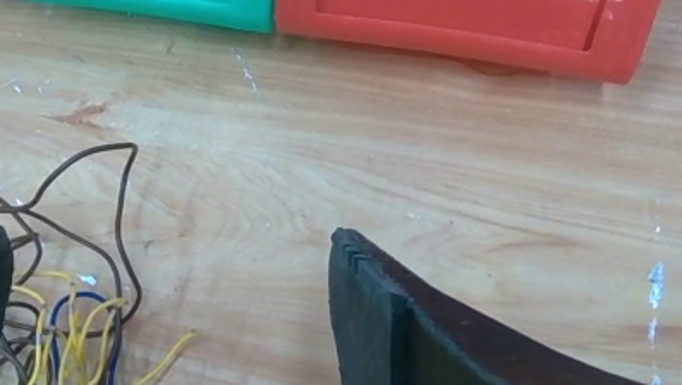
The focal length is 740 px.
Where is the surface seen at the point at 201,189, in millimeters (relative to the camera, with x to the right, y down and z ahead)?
(-54, -1, 278)

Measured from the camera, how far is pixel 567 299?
0.256 metres

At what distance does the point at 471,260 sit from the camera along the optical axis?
0.262 meters

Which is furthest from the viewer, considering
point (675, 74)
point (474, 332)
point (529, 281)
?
point (675, 74)

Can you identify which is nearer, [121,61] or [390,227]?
[390,227]

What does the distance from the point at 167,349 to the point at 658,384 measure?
0.154 metres

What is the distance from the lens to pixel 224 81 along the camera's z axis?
29.5 centimetres

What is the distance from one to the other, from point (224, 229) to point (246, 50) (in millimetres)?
77

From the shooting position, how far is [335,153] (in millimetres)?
280

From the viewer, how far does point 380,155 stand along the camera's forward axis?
0.279 m

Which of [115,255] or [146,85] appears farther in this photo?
[146,85]

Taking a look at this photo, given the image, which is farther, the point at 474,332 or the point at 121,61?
the point at 121,61

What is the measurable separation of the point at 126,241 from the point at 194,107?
0.199 ft

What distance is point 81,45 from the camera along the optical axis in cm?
30.7

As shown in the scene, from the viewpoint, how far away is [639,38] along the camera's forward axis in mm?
245

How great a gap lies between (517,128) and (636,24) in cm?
5.3

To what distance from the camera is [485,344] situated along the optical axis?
94 mm

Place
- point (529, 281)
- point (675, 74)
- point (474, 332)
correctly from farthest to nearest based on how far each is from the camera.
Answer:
point (675, 74)
point (529, 281)
point (474, 332)

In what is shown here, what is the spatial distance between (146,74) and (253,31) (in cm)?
5.5

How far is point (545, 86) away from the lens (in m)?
0.285

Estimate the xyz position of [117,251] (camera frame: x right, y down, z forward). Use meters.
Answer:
(-0.085, 0.023, 0.271)

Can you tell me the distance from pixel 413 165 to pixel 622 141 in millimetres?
70

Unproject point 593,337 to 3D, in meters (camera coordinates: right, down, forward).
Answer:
(0.076, 0.045, 0.251)
